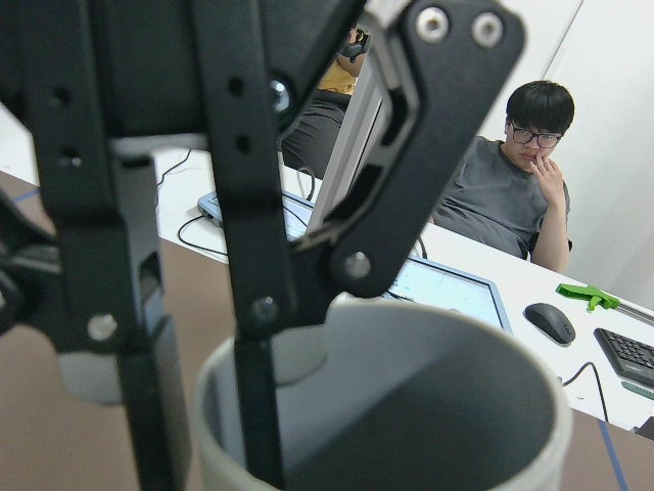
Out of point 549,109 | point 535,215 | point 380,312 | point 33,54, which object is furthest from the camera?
point 535,215

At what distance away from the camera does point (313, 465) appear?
0.15 m

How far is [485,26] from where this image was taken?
0.280 feet

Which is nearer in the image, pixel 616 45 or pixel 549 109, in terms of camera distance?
pixel 549 109

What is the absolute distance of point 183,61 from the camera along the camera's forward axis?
0.09m

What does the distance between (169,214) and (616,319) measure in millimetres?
1040

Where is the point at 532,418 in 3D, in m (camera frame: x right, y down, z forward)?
(0.051, 0.043, 0.117)

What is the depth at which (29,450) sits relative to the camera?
35.2cm

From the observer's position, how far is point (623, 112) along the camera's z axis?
85.33 inches

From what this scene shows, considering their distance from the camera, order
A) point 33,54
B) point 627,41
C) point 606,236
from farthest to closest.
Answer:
point 606,236
point 627,41
point 33,54

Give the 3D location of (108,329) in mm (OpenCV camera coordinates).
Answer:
(-44, 17, 95)

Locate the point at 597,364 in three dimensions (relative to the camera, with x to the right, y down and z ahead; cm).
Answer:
(52.5, 23.6, 92.1)

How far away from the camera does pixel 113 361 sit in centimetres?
10.1

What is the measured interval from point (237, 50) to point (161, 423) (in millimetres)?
80

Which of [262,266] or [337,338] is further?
[337,338]

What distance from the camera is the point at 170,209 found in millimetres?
916

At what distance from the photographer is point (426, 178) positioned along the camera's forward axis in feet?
0.30

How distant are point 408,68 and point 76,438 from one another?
40.1 centimetres

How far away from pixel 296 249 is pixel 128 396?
0.160 feet

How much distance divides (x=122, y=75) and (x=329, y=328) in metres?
0.09

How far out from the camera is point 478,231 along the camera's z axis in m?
1.47

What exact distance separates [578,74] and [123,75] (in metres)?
2.48

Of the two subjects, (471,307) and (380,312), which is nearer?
(380,312)
